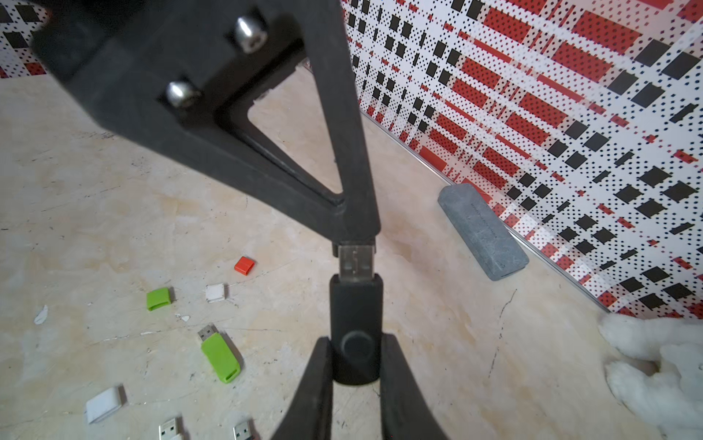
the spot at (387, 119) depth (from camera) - 606mm
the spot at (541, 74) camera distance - 373mm
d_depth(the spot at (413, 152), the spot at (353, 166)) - 497mm
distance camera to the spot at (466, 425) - 255mm
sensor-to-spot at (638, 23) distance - 291mm
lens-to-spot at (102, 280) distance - 257mm
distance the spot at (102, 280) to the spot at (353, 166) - 329mm
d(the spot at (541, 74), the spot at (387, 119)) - 310mm
